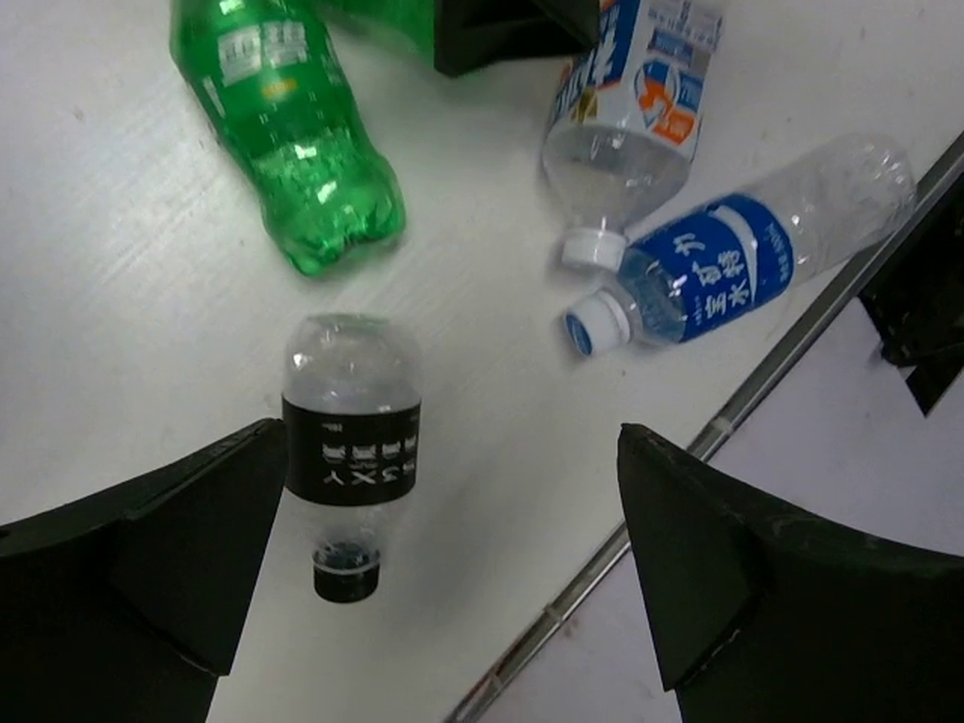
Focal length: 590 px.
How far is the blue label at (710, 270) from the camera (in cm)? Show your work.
Real size ~ 5.7 cm
Edge pixels: (684, 217), (734, 317)
Apparent size = sqrt((734 - 684)**2 + (317 - 217)**2) = 112 px
Distance from the camera = focal length * real size / apparent size = 590 * 5.7 / 112 = 30.0 cm
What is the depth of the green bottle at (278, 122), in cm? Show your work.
Real size ~ 5.6 cm
Edge pixels: (228, 150), (347, 85)
Apparent size = sqrt((347 - 228)**2 + (150 - 85)**2) = 136 px
Distance from the camera = focal length * real size / apparent size = 590 * 5.6 / 136 = 24.3 cm
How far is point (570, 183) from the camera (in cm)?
29.3
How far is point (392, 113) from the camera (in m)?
0.294
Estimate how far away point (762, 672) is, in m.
0.073
